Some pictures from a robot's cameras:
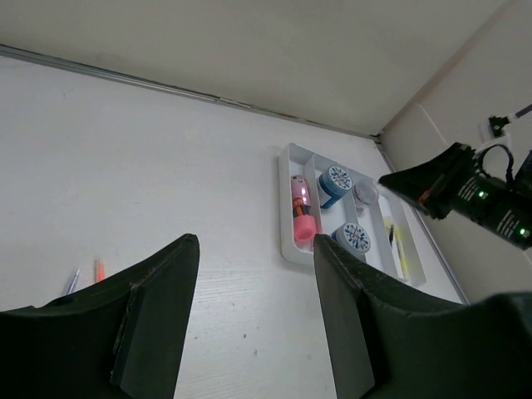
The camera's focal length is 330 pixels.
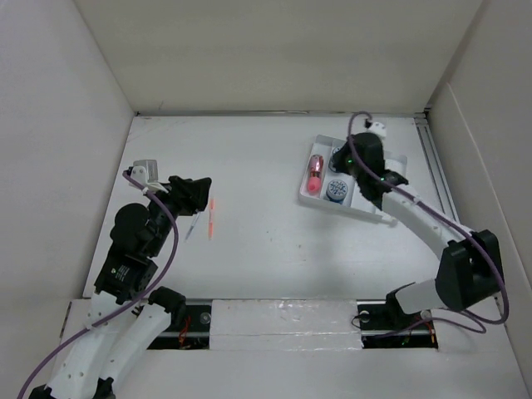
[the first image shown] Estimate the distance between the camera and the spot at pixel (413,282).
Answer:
Depth: 0.69 m.
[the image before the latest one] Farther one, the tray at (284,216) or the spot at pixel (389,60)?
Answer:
The spot at pixel (389,60) is the farther one.
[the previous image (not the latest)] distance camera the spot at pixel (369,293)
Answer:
0.08 m from the camera.
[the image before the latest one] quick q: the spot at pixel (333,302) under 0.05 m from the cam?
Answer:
No.
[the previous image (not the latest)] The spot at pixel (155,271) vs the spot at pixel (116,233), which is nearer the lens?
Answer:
The spot at pixel (155,271) is nearer.
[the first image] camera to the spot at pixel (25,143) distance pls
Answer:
About 0.45 m.
